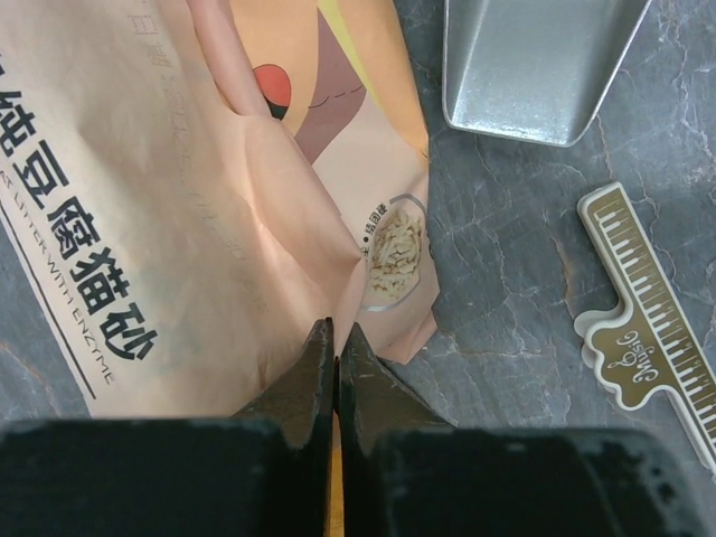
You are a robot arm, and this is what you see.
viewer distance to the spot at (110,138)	110 millimetres.
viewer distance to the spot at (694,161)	203 millimetres.
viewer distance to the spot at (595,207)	212 millimetres.
